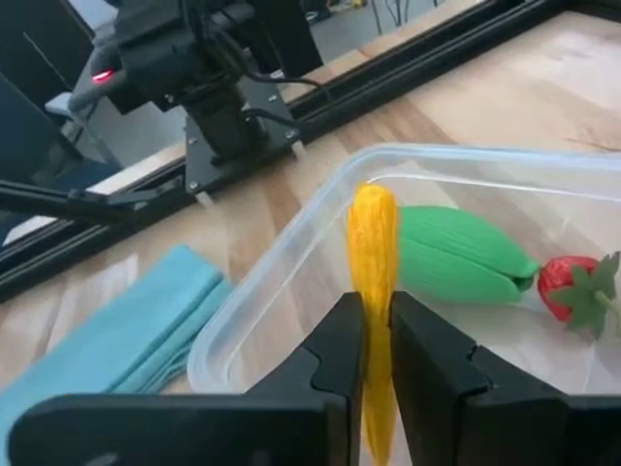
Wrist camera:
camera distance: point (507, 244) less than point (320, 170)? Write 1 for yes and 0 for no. 1
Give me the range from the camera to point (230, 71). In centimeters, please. 37.9 centimetres
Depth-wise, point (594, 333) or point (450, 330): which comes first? Point (450, 330)
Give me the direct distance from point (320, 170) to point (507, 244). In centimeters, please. 21.7 centimetres
